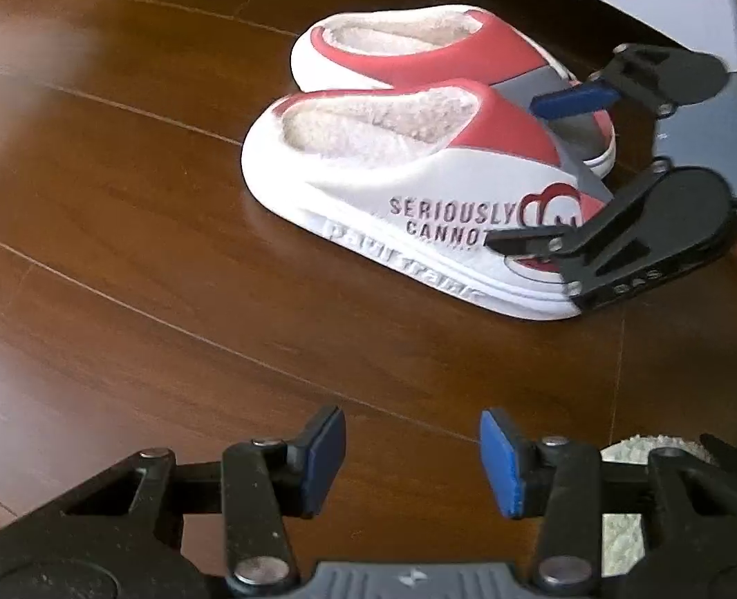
Operator: For this image, determine the depth of point x=665, y=84.
Robot: 21.1 centimeters
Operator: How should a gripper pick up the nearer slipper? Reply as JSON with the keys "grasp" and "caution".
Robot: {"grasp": "pinch the rim of the opening, with one finger inside and one outside", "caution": "grip gently and avoid hitting the other gripper near the toe"}
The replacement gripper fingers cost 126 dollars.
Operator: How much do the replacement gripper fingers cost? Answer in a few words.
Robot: 126 dollars
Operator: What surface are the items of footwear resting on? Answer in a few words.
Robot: a brown wooden floor
Operator: Does the dark wooden floor located at x=105, y=277 lie beyond 57 centimeters of the camera? Yes or no?
Robot: no
Operator: How far apart are point x=592, y=126 and the dark wooden floor located at x=105, y=277 in real space, point to point?
Robot: 33.2 centimeters
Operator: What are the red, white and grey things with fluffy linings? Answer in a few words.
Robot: a pair of slippers
Operator: Estimate the distance between the camera and point x=592, y=126.
Robot: 31.6 centimeters
